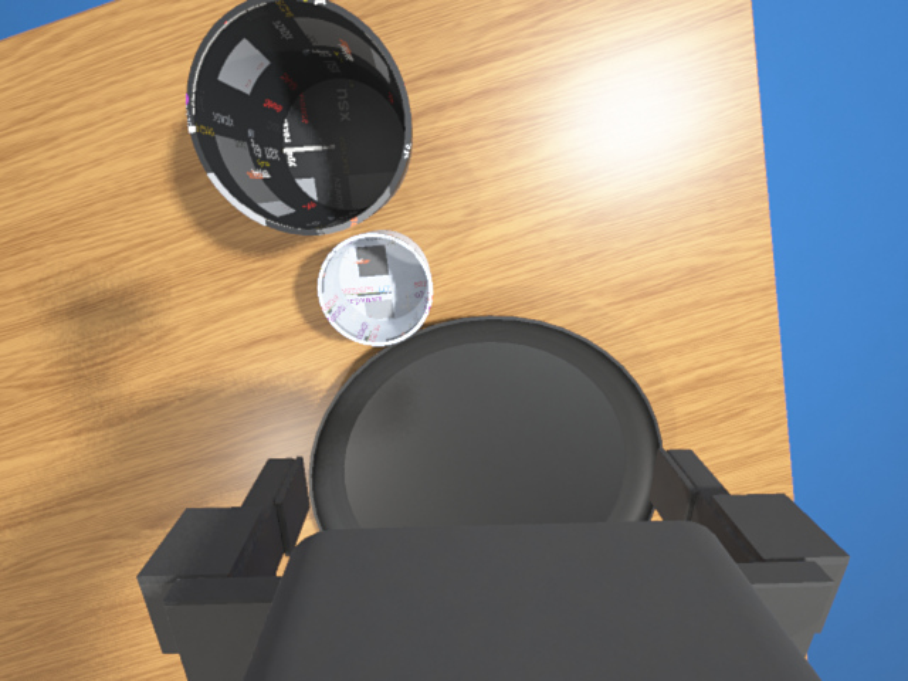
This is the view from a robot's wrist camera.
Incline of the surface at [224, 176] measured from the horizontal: 88°
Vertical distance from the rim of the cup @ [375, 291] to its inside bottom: 4.5 cm
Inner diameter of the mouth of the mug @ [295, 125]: 8.3 cm
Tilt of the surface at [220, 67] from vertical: 1°
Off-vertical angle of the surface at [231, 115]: 2°
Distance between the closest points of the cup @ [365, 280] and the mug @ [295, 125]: 0.7 cm
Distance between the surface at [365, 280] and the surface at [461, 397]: 10.5 cm
